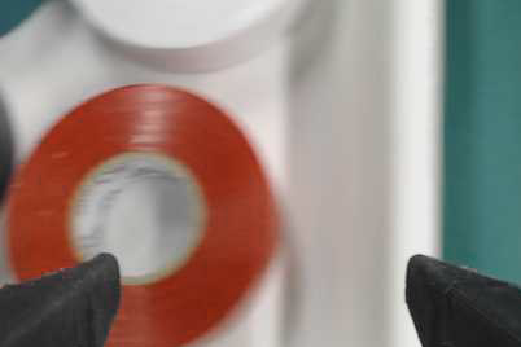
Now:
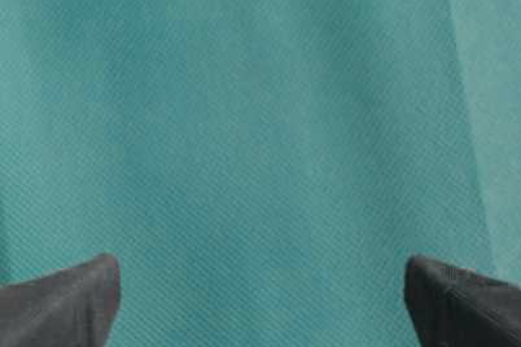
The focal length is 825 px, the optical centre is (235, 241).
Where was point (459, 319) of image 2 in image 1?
on the gripper
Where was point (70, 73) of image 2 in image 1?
out of view
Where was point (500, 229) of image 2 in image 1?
out of view
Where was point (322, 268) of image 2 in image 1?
out of view
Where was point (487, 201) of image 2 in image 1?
out of view
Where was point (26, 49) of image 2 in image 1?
[512, 117]
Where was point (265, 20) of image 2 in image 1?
out of view
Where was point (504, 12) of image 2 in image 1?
out of view
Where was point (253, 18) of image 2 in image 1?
out of view
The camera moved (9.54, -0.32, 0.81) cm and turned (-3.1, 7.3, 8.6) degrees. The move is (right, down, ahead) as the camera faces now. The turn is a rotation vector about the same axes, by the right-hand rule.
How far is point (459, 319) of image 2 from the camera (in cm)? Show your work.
Same point in image 1: it moves with the camera, so can't triangulate
Depth by eye ≈ 13.2 cm
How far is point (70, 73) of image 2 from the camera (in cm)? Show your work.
Same point in image 1: out of view, so can't triangulate
Depth by eye ≈ 21.9 cm
